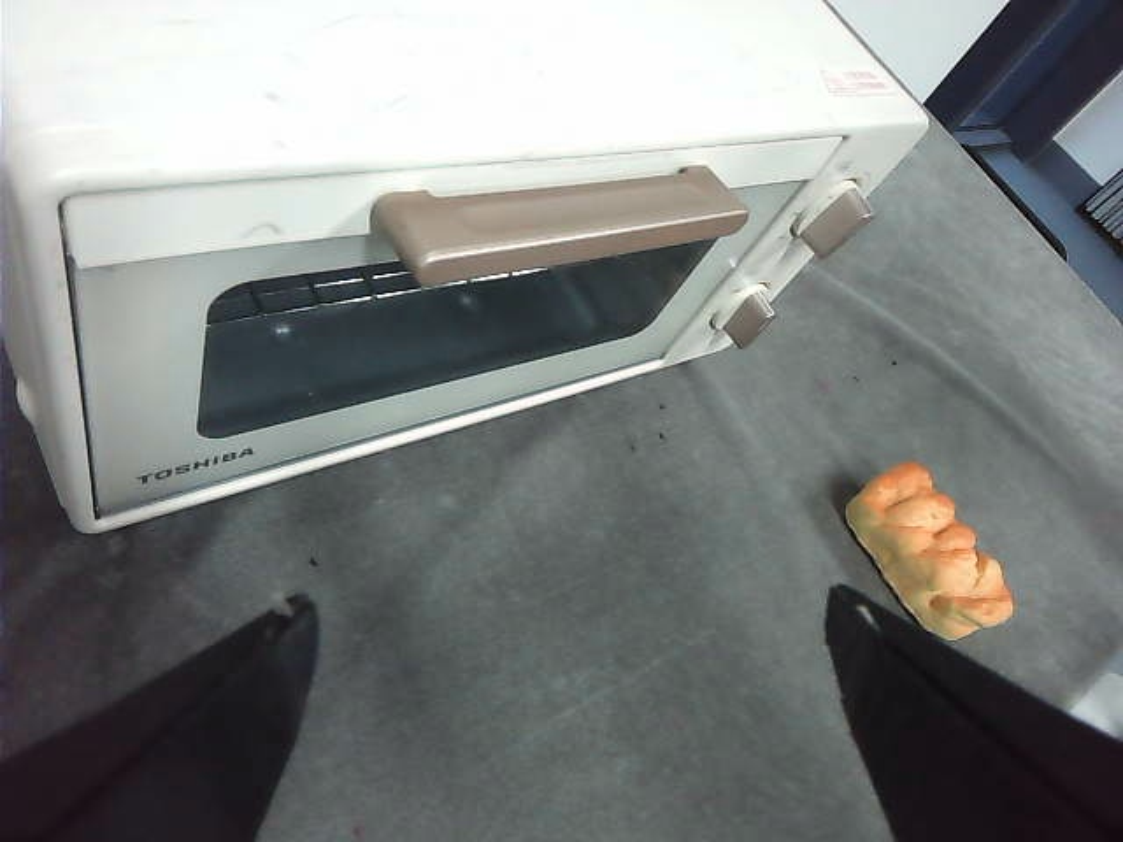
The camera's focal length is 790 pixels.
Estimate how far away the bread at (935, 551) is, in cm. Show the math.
Actual size ≈ 5.7 cm
Edge pixels: (889, 586), (970, 526)
Apparent size = sqrt((970 - 889)^2 + (586 - 526)^2) = 101 px
Depth = focal length * actual size / apparent size = 790 * 5.7 / 101 = 44.6 cm
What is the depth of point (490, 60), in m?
0.249
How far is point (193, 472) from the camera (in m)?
0.301
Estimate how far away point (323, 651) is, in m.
0.332
